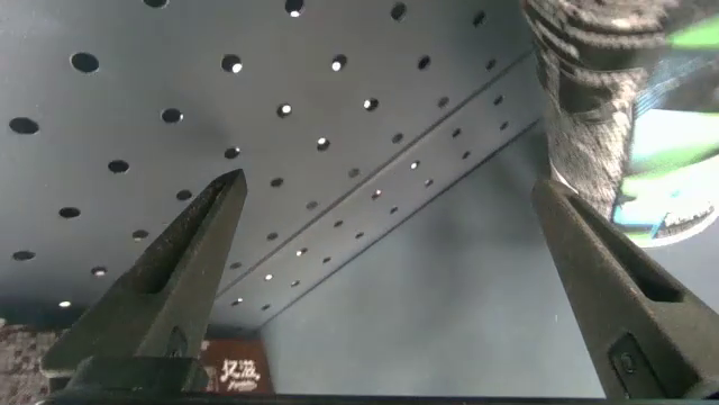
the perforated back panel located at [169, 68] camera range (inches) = 4.2
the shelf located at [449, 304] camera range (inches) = 7.7
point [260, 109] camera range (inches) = 5.1
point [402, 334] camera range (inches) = 7.9
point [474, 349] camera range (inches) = 7.2
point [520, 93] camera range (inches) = 7.2
